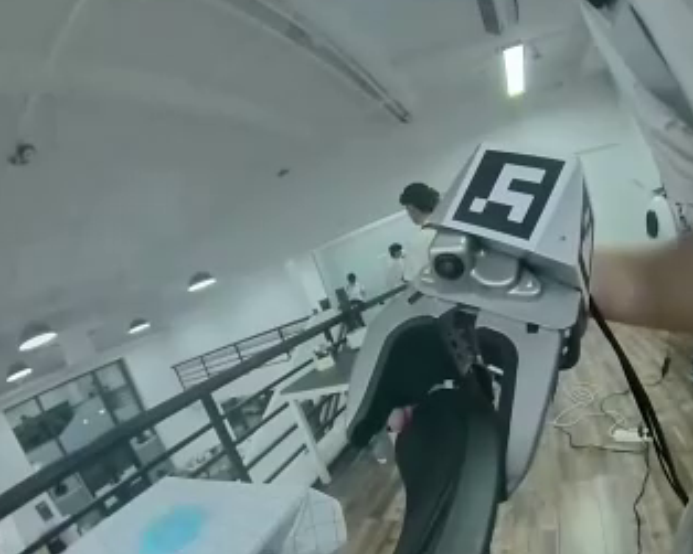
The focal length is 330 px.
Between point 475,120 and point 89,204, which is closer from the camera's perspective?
point 89,204

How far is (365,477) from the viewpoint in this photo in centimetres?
186.7

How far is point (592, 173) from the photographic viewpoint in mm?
4124

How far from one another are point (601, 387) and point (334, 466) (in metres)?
2.059

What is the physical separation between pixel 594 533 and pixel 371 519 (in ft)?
3.544

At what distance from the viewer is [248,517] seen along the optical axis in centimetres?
65.4

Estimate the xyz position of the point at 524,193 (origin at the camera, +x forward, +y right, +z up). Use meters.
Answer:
(0.176, 0.093, 0.048)

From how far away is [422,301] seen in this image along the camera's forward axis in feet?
0.731

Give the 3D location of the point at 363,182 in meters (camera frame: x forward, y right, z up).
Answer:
(5.567, 0.264, 1.516)

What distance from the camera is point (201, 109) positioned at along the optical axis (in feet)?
10.519

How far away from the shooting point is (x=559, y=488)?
1233mm

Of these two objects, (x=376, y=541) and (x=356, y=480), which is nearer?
(x=376, y=541)

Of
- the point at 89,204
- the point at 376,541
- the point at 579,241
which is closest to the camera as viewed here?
the point at 579,241

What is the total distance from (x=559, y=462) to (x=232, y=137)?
169.17 inches

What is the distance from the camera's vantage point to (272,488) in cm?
76.7

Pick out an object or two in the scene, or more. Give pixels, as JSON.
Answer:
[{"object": "backrest", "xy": [431, 510]}]

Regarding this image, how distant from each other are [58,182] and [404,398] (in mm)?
3940

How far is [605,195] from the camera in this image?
4.087 metres
